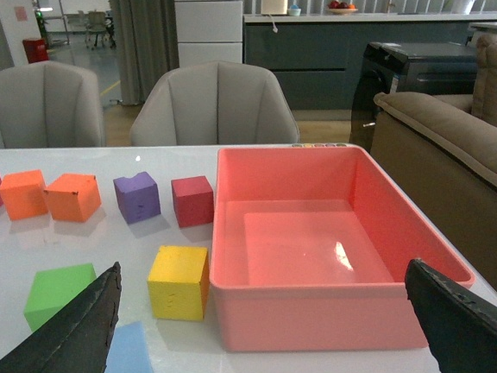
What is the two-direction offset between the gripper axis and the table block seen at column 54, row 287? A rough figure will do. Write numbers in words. left: nineteen centimetres, down: twenty centimetres
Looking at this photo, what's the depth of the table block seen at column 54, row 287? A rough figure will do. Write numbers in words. thirty-seven centimetres
